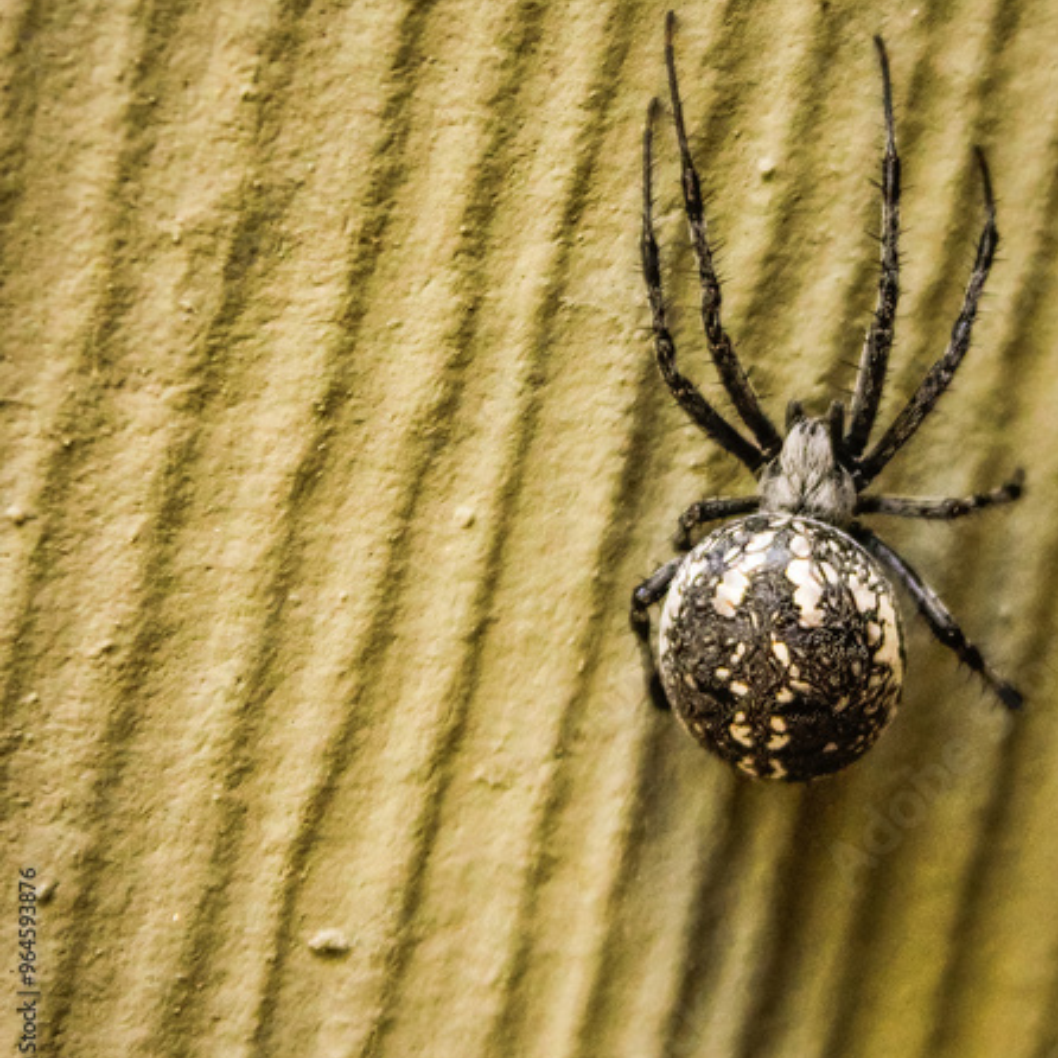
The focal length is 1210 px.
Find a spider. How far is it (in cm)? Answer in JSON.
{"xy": [802, 534], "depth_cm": 6.9}
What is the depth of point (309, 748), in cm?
7.6
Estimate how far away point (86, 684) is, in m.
0.073
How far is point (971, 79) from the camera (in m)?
0.079
